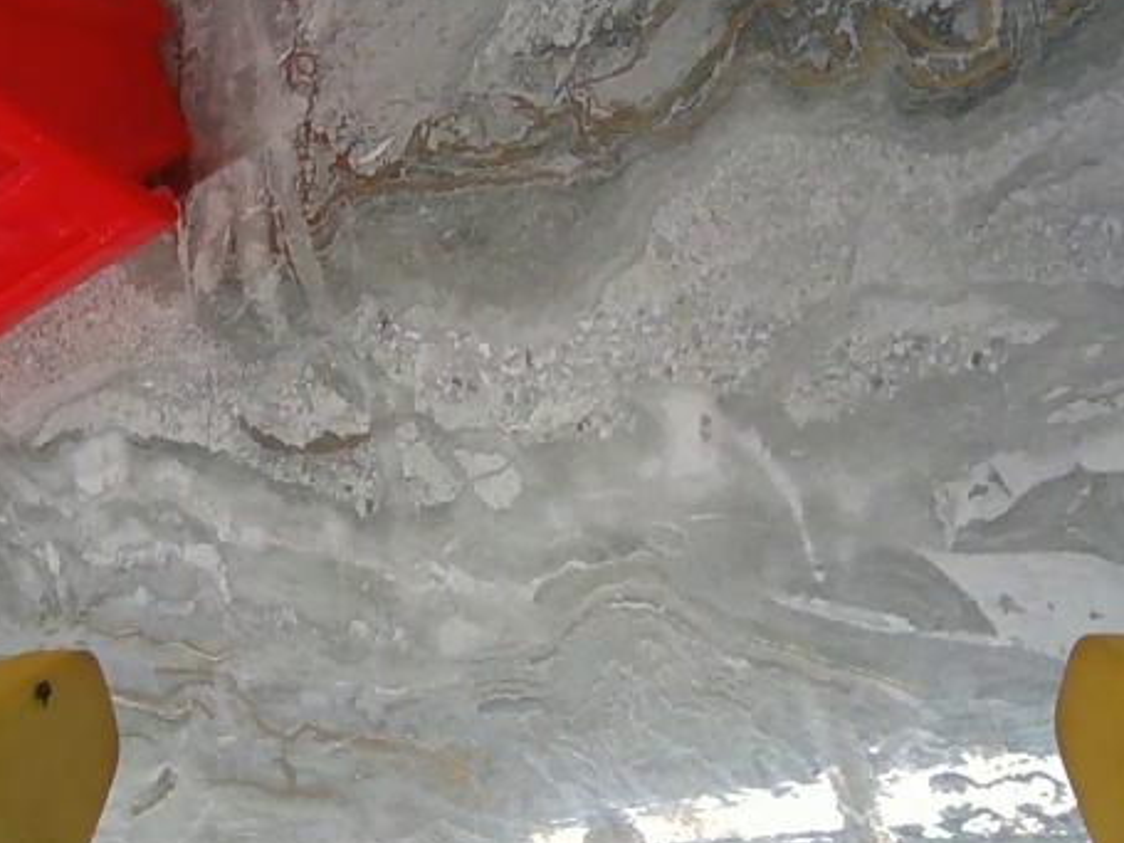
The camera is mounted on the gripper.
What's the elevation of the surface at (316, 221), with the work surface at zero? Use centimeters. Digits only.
0.0

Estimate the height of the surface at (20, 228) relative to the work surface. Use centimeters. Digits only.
4.1

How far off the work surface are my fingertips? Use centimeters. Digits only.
9.5

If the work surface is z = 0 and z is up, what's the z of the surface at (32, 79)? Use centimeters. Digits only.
4.8

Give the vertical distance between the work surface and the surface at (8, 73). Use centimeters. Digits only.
5.4

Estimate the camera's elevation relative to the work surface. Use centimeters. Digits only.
17.6

